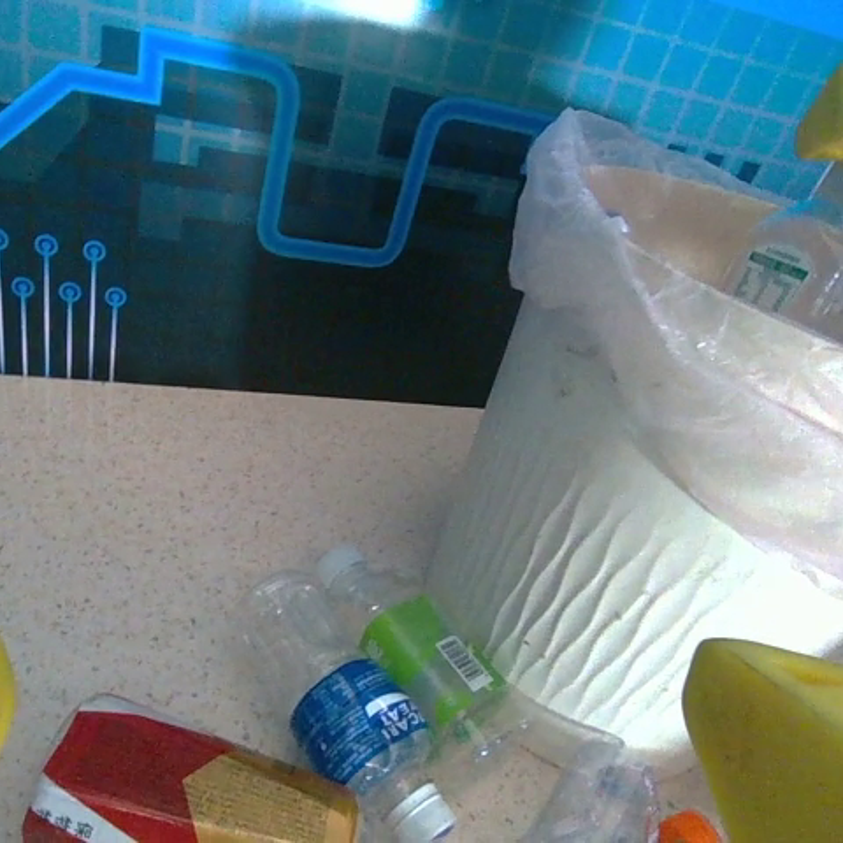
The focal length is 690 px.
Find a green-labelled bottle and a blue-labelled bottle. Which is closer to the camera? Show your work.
Green-labelled bottle: at (427, 650), depth ~ 39.4 cm
Blue-labelled bottle: at (345, 710), depth ~ 34.8 cm
Compare the depths: 34.8 < 39.4
Closer: blue-labelled bottle
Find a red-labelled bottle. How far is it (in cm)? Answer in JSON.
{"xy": [188, 782], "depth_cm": 29.7}
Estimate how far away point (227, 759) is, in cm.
31.0
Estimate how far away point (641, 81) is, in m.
0.565
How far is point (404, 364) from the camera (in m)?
0.687
